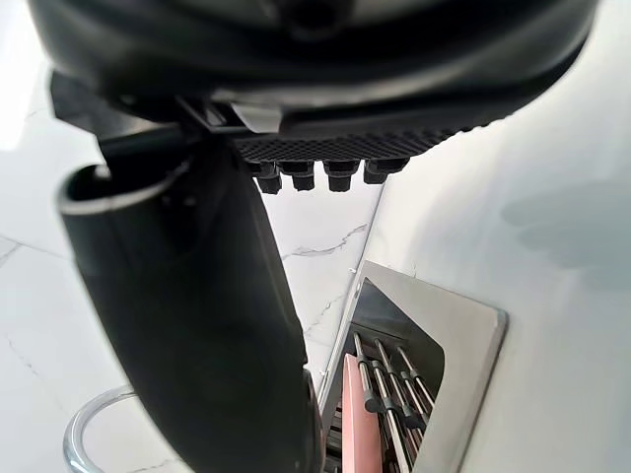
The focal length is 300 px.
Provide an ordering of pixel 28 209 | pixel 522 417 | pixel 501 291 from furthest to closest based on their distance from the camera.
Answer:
pixel 28 209, pixel 501 291, pixel 522 417

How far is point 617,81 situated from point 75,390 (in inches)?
28.18

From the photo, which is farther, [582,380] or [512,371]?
[512,371]

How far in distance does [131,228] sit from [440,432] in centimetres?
11.0

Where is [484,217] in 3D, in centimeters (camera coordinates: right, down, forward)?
(7.1, -1.0, 12.9)

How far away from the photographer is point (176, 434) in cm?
6.1

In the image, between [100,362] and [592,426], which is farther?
[100,362]

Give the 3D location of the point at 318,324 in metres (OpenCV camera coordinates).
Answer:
(-0.001, 0.153, 0.547)

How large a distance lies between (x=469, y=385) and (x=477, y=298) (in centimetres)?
3.6

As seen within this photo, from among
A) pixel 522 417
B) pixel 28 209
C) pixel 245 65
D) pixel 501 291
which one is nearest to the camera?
pixel 245 65

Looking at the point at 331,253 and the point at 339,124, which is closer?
the point at 339,124

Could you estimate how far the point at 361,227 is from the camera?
1.806ft

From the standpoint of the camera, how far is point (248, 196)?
63mm

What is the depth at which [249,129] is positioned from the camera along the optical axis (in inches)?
2.51

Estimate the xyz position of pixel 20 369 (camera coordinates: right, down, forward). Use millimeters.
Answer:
(-508, 217, 498)

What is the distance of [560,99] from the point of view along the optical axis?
0.10 m

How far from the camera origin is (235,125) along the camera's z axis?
2.42 inches

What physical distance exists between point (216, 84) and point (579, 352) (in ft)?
0.30

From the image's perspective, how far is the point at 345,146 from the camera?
7.4 centimetres

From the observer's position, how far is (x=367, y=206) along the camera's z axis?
0.55m

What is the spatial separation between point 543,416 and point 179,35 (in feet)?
0.34

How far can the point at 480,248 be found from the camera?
0.12m

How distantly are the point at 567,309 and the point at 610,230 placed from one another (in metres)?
0.02
